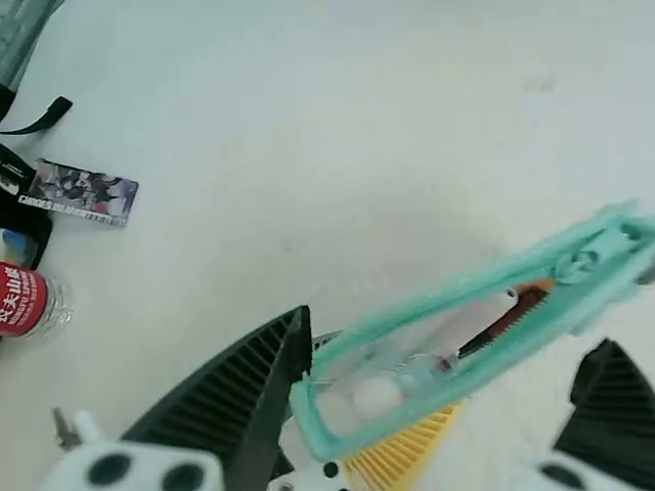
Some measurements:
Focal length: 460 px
the depth at the point at [13, 267] in cm? Answer in a sentence. The camera is 42 cm from the point at [13, 267].
Find the distance between the point at [481, 140] and the camera. Measure in cm. Tell me briefly. Maybe 36 cm.
camera distance: the point at [157, 52] less than the point at [471, 53]? Nope.
